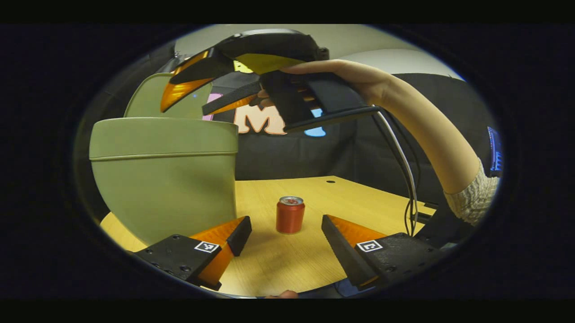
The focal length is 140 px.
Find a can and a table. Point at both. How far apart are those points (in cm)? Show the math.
Can: at (289, 215), depth ≈ 29.1 cm
Table: at (360, 197), depth ≈ 60.2 cm
Gap across the image ≈ 35.0 cm
Depth gap = 60.2 - 29.1 = 31.1 cm
Total distance = √(gap across the image² + depth gap²) = √(35.0² + 31.1²) = 46.8 cm
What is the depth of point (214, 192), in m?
0.183
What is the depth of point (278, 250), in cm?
24.6
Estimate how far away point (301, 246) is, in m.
0.264
